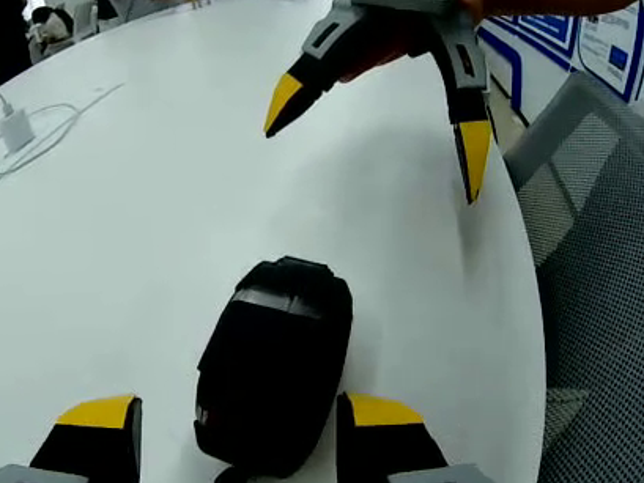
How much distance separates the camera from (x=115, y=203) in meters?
0.249

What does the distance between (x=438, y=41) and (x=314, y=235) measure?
0.169 metres

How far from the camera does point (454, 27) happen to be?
183mm

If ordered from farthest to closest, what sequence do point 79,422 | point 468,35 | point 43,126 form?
point 43,126 > point 468,35 > point 79,422

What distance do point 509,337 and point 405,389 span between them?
0.091m

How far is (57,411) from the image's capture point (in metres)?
0.129

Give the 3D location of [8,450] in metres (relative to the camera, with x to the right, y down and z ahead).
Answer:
(-0.174, 0.128, 0.100)

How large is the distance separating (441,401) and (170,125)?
1.244 feet

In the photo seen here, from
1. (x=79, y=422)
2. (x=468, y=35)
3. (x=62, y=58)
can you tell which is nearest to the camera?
(x=79, y=422)

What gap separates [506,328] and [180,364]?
0.707ft

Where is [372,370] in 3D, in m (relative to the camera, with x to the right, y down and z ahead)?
(0.031, 0.072, 0.179)

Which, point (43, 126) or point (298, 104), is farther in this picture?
point (43, 126)

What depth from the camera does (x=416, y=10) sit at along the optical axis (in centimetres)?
18.3

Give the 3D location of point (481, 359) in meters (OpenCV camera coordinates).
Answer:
(0.106, 0.073, 0.189)

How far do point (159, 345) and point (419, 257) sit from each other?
0.613 ft

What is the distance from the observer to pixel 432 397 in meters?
0.171

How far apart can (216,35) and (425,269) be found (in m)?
0.762

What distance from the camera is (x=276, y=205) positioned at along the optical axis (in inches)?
10.36

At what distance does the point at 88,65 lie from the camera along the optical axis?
0.564 metres

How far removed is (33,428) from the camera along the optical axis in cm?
11.6

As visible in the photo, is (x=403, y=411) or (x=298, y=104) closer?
(x=403, y=411)

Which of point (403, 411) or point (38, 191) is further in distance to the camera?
point (38, 191)

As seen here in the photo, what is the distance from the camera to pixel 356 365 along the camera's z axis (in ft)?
0.592
